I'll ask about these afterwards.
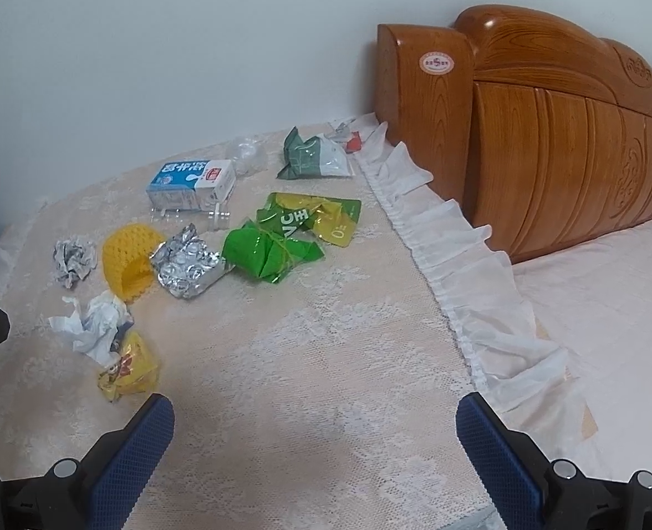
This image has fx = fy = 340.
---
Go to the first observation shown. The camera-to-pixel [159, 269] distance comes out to 32.8 centimetres.
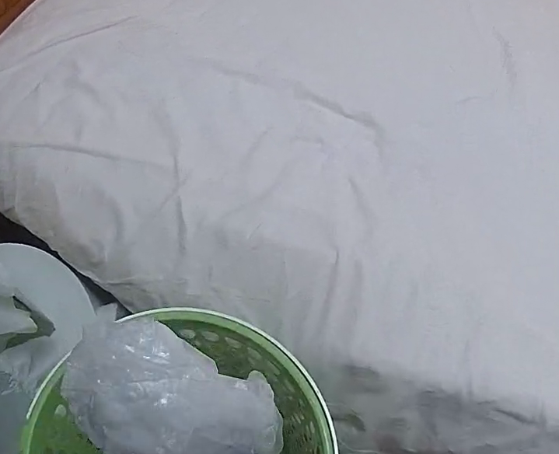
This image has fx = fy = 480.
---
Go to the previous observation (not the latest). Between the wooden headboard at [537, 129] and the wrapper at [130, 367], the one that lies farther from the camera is the wooden headboard.
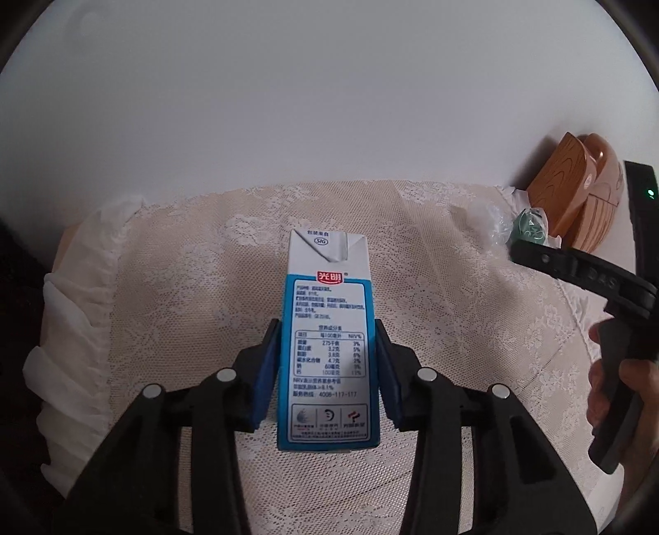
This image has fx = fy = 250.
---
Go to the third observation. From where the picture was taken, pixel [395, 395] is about 7.2 centimetres away.
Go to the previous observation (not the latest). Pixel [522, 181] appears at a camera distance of 47.5 centimetres.
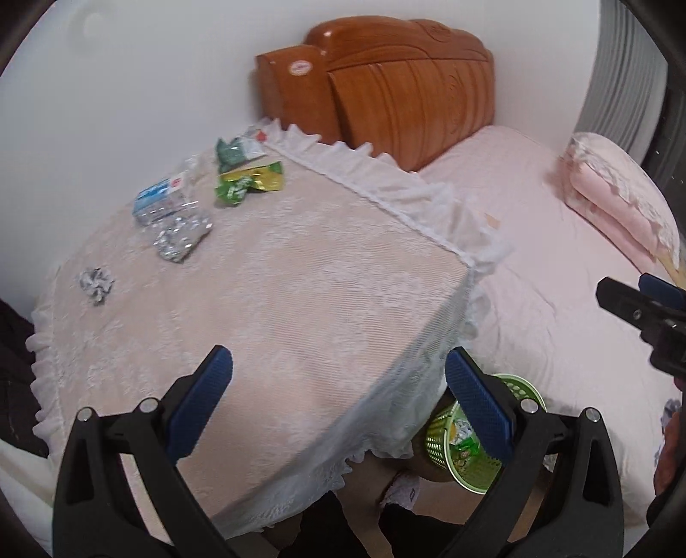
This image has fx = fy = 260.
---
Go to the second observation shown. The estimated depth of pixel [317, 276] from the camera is 42.5 centimetres.
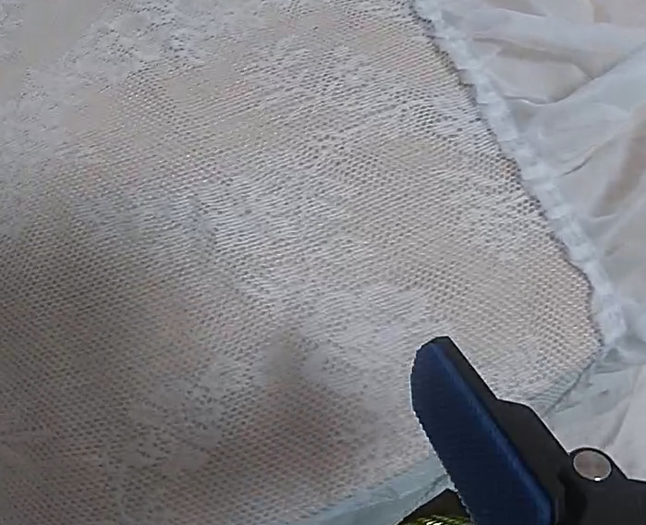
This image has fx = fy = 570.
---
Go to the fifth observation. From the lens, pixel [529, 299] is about 19.7 centimetres away.
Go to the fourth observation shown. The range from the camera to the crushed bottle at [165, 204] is 35.9 centimetres.
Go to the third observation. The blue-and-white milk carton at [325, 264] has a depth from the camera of 12.3 centimetres.
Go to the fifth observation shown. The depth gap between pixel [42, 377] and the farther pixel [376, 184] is 2.9 centimetres.
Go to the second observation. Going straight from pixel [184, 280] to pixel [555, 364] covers 36.0 centimetres.
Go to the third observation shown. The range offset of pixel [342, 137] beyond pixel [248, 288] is 4.6 centimetres.
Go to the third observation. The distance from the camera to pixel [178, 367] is 14.5 centimetres.
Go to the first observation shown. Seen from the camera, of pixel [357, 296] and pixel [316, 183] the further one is pixel [316, 183].
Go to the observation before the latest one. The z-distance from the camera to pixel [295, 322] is 25.1 centimetres.
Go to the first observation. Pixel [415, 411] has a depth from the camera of 24.4 centimetres.
